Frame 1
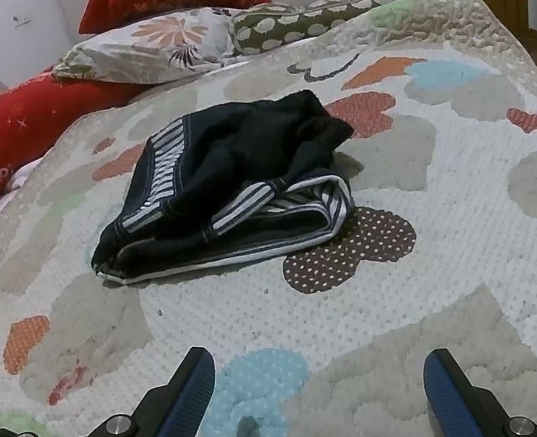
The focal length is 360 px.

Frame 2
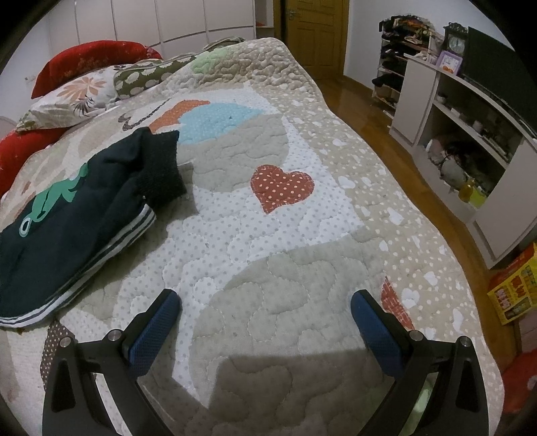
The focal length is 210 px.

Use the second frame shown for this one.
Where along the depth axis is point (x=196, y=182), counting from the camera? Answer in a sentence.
It's roughly 14.5 cm from the lens.
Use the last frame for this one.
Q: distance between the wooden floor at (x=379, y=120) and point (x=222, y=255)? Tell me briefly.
Approximately 186.7 cm.
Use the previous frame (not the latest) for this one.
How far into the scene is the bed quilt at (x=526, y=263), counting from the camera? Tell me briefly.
Around 14.5 cm.
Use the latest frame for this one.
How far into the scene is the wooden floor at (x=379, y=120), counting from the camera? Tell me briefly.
About 137.5 cm.
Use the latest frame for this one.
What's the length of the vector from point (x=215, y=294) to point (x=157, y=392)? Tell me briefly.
Approximately 6.4 cm.
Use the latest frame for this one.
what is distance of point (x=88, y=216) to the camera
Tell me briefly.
About 9.0 cm from the camera.
